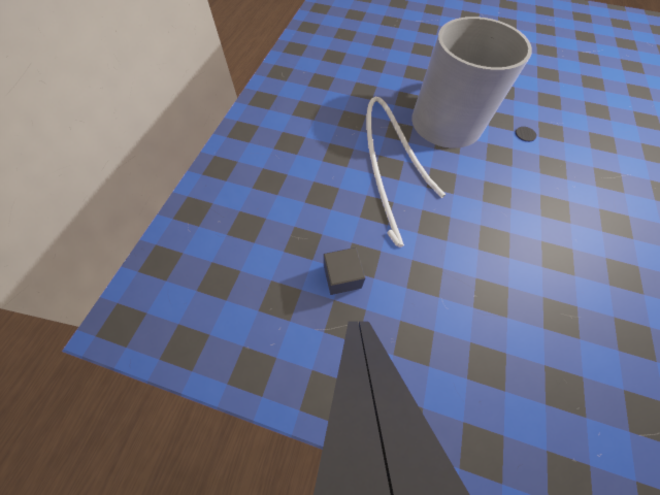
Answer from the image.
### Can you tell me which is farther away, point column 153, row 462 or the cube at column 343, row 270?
I'd go with point column 153, row 462.

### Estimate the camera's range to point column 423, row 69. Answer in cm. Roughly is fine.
37 centimetres or so.

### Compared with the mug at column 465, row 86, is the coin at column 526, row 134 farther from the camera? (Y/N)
Y

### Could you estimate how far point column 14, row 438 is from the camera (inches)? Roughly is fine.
Close to 32 inches.

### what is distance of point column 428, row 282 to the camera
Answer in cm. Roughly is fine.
24 centimetres.

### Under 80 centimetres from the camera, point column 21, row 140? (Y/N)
Y

